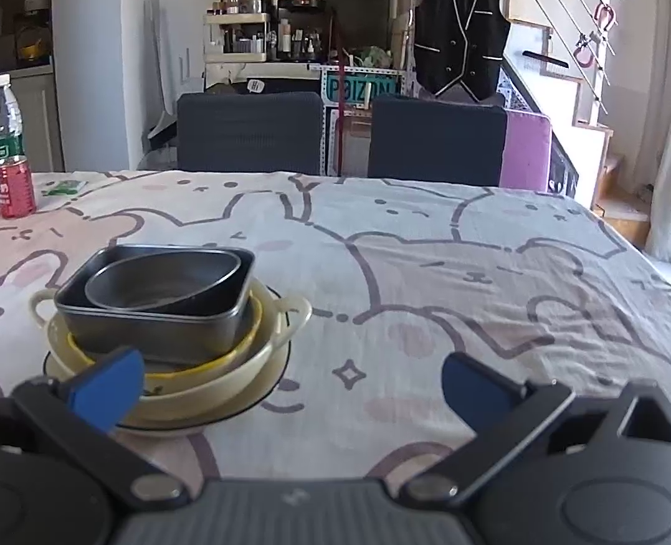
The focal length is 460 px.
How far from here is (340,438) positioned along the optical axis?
12.82 inches

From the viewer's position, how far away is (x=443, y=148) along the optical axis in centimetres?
125.7

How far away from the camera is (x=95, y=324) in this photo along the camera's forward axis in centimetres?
28.0

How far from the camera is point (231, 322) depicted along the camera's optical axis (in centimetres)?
28.5

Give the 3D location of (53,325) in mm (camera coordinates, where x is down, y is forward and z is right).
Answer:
(43, 305, -213)

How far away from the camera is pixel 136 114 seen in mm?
2308

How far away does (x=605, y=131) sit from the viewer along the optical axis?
221.9cm

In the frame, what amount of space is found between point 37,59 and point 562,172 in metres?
3.058

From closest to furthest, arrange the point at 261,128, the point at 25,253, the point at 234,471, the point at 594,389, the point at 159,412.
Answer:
the point at 159,412 < the point at 234,471 < the point at 594,389 < the point at 25,253 < the point at 261,128

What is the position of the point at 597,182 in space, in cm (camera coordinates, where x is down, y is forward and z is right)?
(-50.2, 237.7, 155.3)

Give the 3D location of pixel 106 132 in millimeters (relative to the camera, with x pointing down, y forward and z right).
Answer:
(-756, 2225, -1238)

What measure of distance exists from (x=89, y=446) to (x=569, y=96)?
264.3 cm

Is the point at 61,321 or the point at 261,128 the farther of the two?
the point at 261,128

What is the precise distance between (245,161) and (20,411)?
120.9 cm

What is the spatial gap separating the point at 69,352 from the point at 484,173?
3.993ft

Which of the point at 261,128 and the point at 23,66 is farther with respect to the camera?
the point at 23,66

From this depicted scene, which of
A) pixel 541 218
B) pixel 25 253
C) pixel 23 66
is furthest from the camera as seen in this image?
pixel 23 66

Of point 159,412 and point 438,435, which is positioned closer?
point 159,412

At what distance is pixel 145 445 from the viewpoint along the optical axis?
298 millimetres

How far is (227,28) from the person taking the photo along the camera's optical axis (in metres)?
2.138

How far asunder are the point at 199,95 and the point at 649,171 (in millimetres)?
3001

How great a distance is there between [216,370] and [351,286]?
25.9 cm

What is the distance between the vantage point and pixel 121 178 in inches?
31.46
